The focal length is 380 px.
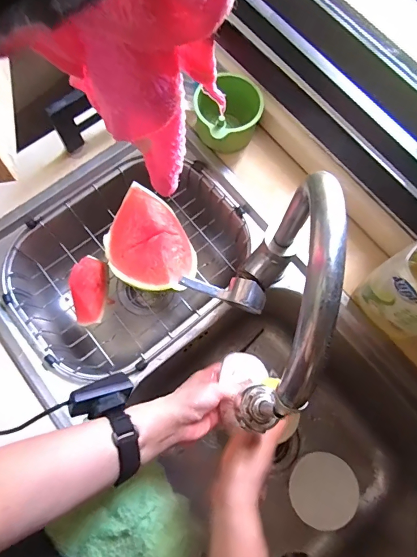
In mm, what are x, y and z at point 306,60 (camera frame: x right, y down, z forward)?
(105, -233, 413)

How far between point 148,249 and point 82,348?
197 millimetres

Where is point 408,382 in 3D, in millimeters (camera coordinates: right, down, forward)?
(280, 146, 539)

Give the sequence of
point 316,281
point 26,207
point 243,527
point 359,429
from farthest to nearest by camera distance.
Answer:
1. point 359,429
2. point 26,207
3. point 243,527
4. point 316,281

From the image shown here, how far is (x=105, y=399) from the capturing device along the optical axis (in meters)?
0.421

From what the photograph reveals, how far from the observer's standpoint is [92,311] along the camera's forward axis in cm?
58.5

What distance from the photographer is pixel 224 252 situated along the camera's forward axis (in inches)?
25.89

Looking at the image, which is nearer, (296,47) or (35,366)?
(296,47)

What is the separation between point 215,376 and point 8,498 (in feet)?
0.890

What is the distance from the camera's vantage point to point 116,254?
0.575 m

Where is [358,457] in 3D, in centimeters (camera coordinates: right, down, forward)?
(25.6, 30.6, 65.8)

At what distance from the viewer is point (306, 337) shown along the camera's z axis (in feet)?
0.818

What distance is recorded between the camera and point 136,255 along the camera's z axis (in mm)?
562

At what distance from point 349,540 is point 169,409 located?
1.374ft

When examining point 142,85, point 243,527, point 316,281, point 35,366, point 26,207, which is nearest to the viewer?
point 142,85

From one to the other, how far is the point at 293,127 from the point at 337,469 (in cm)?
54.9

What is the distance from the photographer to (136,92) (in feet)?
0.468

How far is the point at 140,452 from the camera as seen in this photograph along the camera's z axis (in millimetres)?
409

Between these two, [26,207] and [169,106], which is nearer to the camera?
[169,106]

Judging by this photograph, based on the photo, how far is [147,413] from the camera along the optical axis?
43.0 centimetres

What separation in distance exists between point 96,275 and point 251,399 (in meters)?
0.317

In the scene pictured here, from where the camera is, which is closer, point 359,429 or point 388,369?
point 388,369

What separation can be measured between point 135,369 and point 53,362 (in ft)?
0.377
